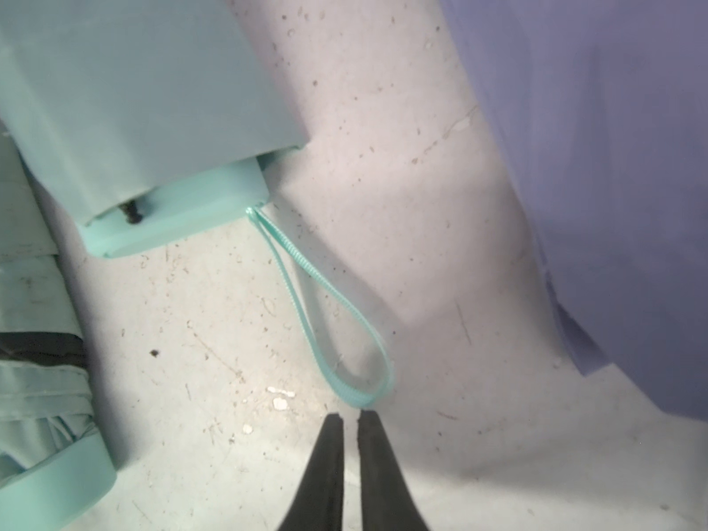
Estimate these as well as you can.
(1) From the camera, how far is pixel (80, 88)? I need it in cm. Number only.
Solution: 7.5
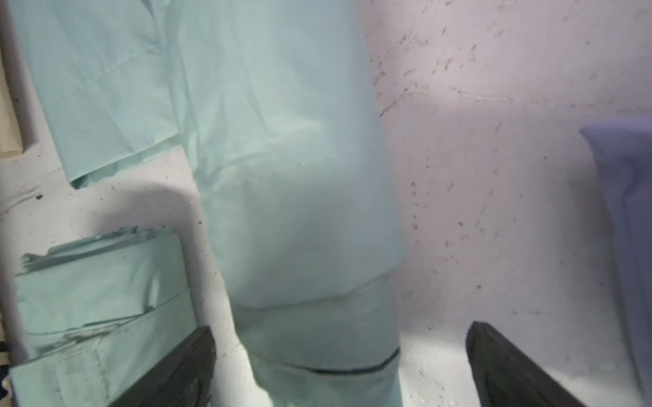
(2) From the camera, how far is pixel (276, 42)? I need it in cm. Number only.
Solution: 8.6
